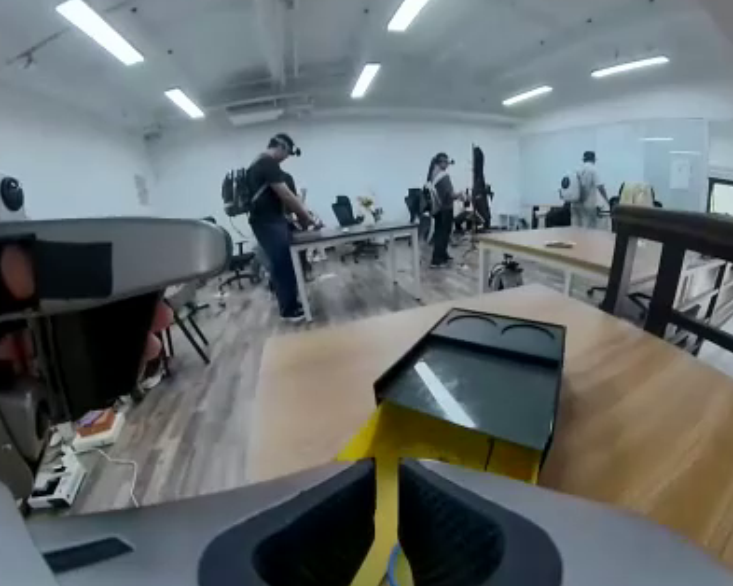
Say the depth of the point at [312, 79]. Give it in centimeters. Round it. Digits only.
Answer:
443
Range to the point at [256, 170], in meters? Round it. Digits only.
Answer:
2.23
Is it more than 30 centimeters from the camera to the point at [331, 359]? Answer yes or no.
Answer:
Yes
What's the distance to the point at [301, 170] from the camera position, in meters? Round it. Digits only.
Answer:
5.21
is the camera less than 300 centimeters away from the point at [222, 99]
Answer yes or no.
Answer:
No
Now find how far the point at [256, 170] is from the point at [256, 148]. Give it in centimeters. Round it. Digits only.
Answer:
347
